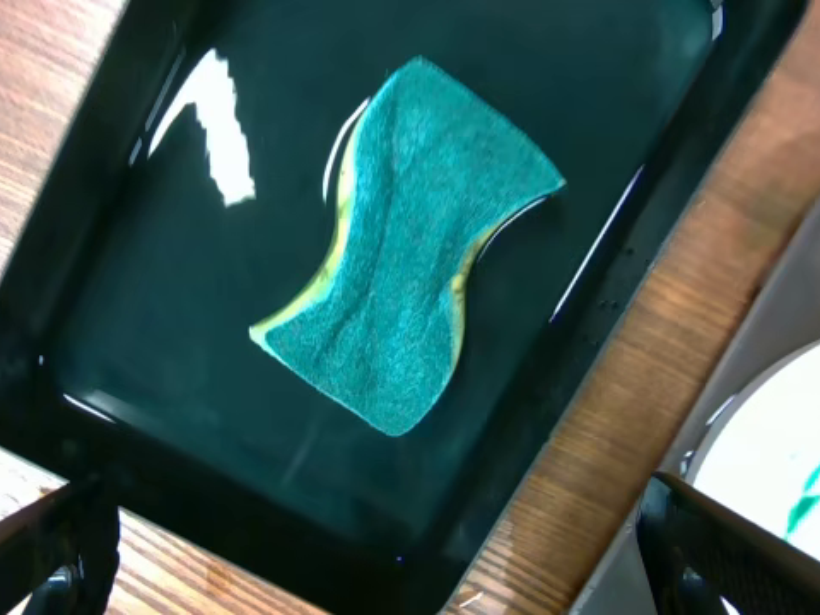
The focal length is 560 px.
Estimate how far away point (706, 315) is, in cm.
22.3
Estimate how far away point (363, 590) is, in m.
0.216
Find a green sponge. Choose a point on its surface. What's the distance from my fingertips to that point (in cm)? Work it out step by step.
Where the fingertips would meet: pixel (373, 505), depth: about 9.5 cm
Green sponge: pixel (443, 169), depth: about 18.2 cm
Forward = object depth - fingertip depth = 18.2 - 9.5 = 8.7 cm
Right of the fingertips: about 2.2 cm
Down from the fingertips: about -7.9 cm
Distance = sqrt(forward^2 + right^2 + down^2) = sqrt(8.7^2 + 2.2^2 + (-7.9)^2) = 12.0 cm
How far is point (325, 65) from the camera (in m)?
0.209
